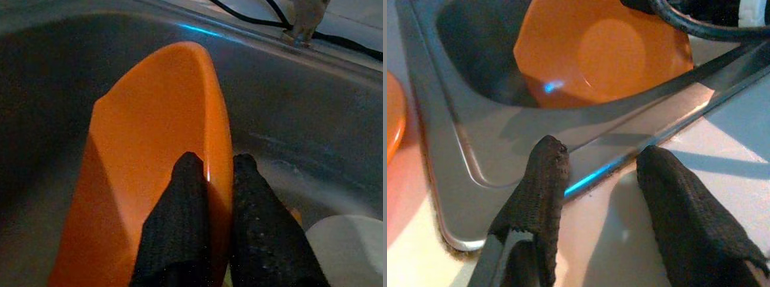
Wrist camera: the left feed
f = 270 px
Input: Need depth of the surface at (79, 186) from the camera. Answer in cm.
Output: approximately 22.4 centimeters
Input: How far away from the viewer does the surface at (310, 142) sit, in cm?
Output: approximately 34.4 centimeters
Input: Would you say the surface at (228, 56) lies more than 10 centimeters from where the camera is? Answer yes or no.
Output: yes
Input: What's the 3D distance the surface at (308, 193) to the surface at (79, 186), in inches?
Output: approximately 11.6 inches
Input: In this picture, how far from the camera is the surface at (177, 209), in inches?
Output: approximately 2.6 inches
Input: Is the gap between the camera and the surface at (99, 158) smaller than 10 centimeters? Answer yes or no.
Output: no
